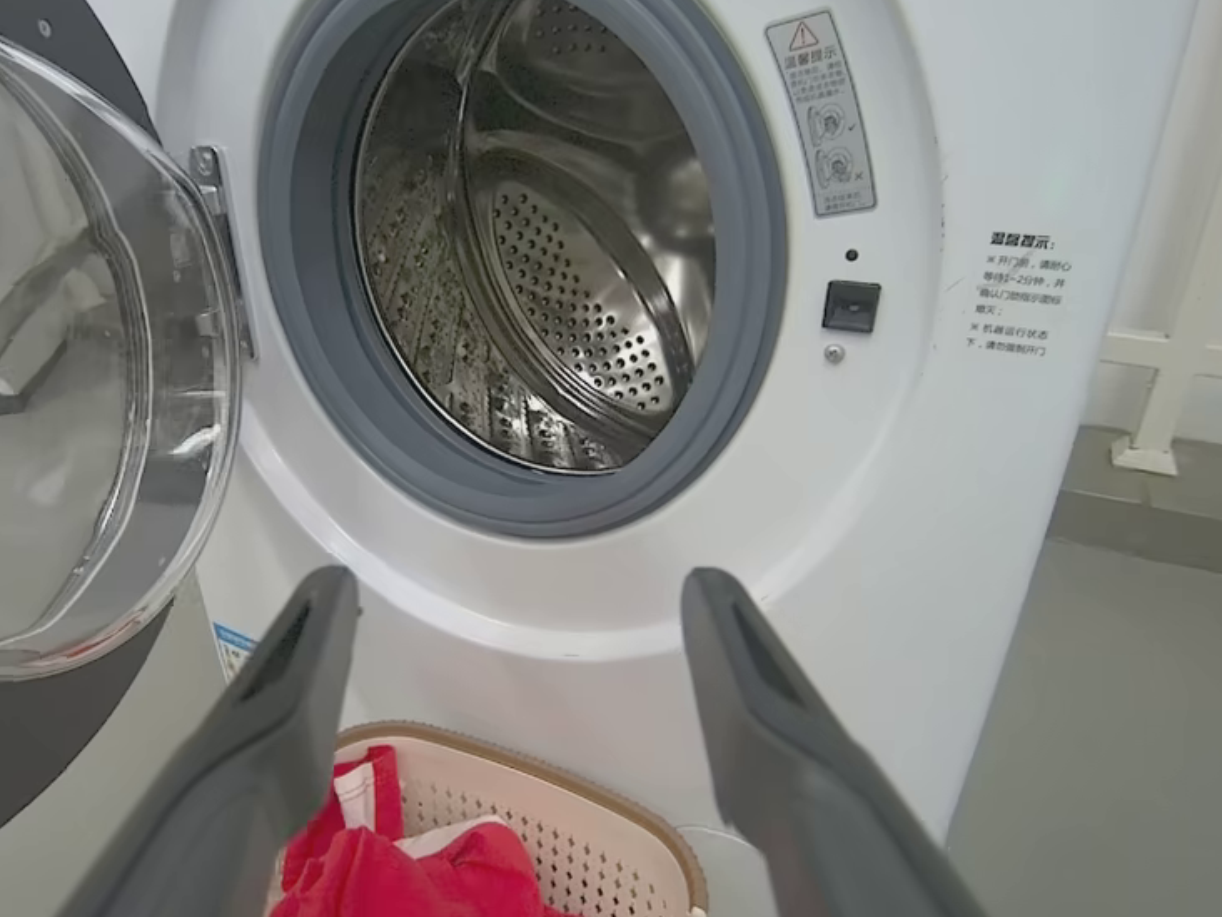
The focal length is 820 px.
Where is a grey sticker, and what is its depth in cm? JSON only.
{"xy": [818, 112], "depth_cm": 34.5}
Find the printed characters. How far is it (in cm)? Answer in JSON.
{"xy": [1014, 294], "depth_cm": 31.9}
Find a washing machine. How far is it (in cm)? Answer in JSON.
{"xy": [980, 59], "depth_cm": 29.4}
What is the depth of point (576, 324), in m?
0.855
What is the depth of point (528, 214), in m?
0.833
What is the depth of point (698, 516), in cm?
46.1
